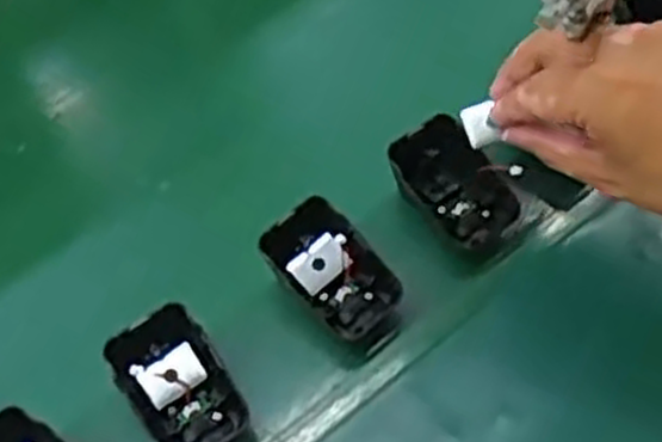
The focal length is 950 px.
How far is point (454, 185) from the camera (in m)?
0.480
